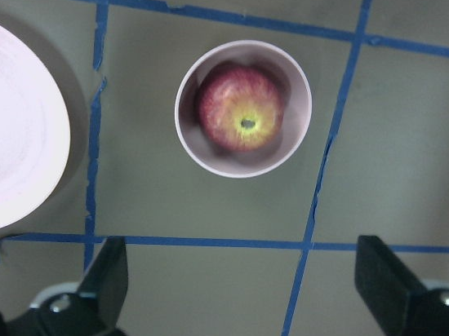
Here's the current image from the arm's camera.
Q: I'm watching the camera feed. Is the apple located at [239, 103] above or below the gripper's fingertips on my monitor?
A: Above.
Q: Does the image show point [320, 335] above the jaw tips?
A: No.
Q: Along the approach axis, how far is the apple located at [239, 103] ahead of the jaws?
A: About 15.9 centimeters.
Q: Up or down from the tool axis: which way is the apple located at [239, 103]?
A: Up.
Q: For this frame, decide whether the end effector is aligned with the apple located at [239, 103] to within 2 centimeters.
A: No.
